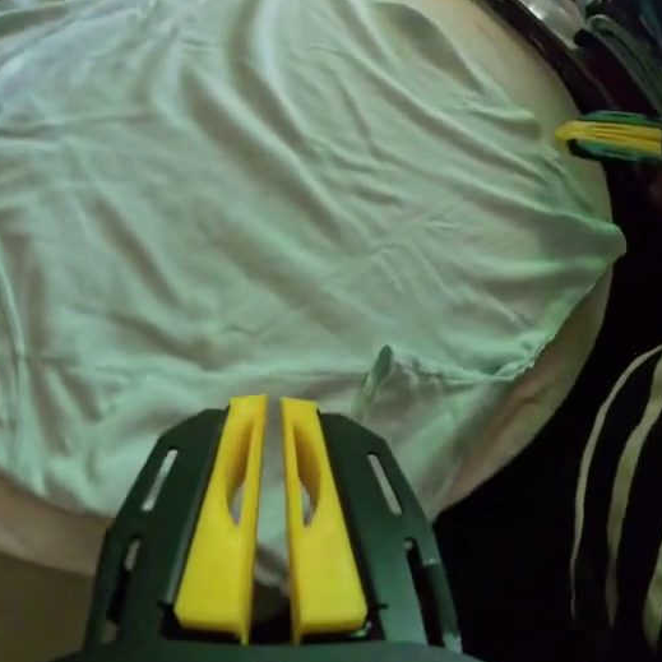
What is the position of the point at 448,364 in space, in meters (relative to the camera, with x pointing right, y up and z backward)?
(0.082, -0.021, -0.244)

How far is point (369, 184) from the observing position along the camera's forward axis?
0.26 m

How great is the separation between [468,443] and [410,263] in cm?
12.9

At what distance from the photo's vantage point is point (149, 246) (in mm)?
199

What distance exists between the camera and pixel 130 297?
188 mm

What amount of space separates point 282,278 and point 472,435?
0.16 metres

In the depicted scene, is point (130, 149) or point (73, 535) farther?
point (130, 149)

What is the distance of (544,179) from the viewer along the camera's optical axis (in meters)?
0.34

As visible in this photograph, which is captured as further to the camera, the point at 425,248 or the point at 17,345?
the point at 425,248

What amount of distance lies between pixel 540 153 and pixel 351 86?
219mm

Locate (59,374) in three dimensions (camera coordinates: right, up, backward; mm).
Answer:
(-152, -18, -164)

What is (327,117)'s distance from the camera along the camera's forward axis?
26.4cm

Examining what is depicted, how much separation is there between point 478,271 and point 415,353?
9.4 centimetres

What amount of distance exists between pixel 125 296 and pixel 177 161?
0.334 feet

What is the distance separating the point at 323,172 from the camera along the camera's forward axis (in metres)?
0.25

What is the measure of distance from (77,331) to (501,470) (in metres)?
0.31

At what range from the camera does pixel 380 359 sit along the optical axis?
0.22 m

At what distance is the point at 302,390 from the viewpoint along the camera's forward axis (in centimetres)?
20.8

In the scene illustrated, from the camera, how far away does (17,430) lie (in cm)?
14.9

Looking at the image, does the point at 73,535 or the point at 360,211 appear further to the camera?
the point at 360,211

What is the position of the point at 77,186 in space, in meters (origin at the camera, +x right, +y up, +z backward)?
(-0.160, 0.104, -0.193)
